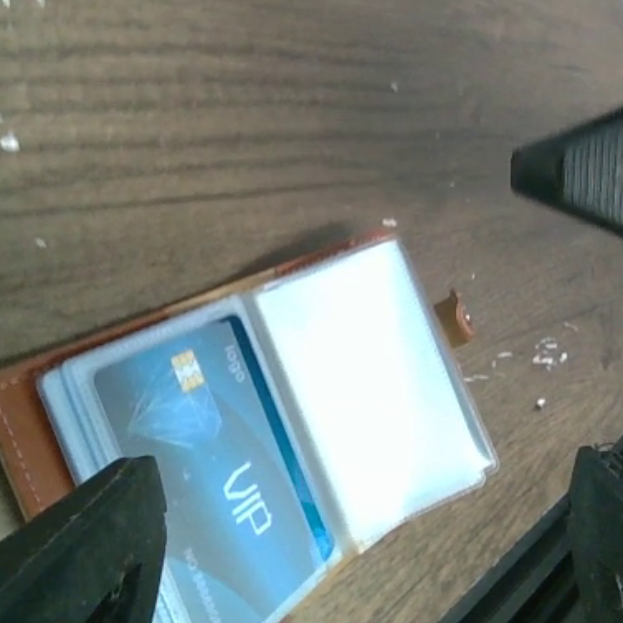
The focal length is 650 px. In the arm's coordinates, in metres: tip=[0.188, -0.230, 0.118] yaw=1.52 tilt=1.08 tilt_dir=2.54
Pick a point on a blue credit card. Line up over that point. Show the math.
Blue credit card: at (185, 400)
Going straight down, the gripper lands at: (68, 515)
Offset right in the picture ≈ 0.023 m
Offset up in the picture ≈ 0.031 m
Picture right, in the arm's axes = (cos(yaw), sin(yaw)) = (cos(1.52), sin(1.52)) = (0.051, 0.999)
Picture up, in the arm's axes = (-sin(yaw), cos(yaw)) = (-0.999, 0.051)
Move = offset right × picture right + offset up × picture up = 0.023 × (0.051, 0.999) + 0.031 × (-0.999, 0.051) = (-0.030, 0.025) m
Goal = tip + move = (0.188, -0.230) + (-0.030, 0.025) = (0.158, -0.205) m
Distance to move = √((-0.030)² + 0.025²) = 0.039 m
Lined up before moving (within 0.02 m)? 0.039 ≥ 0.02, so no
